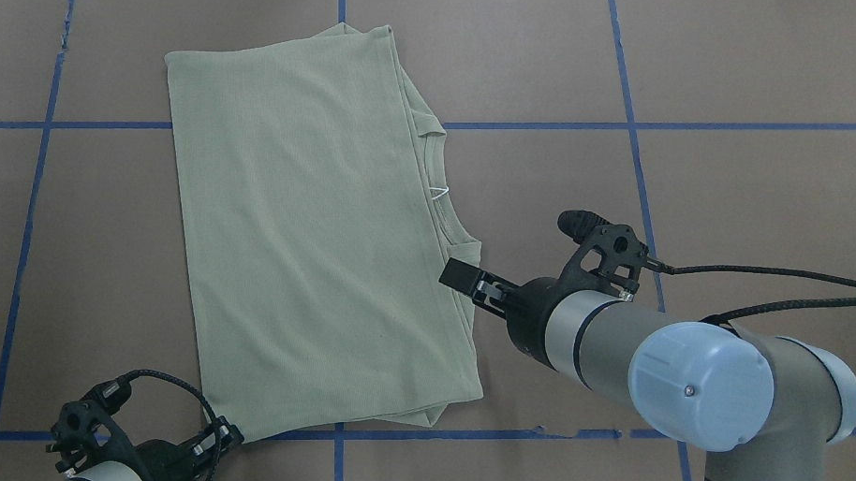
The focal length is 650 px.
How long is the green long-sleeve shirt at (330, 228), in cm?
52.8
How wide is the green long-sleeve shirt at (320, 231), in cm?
34.1
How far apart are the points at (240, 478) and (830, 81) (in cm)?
95.8
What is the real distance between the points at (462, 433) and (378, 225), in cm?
27.0
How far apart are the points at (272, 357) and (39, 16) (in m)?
0.61
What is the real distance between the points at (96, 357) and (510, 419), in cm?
49.7
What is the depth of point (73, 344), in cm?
79.1
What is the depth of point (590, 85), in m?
0.93
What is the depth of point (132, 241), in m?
0.83
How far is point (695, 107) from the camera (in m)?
0.91
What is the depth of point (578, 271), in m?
0.55
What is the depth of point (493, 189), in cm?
86.7
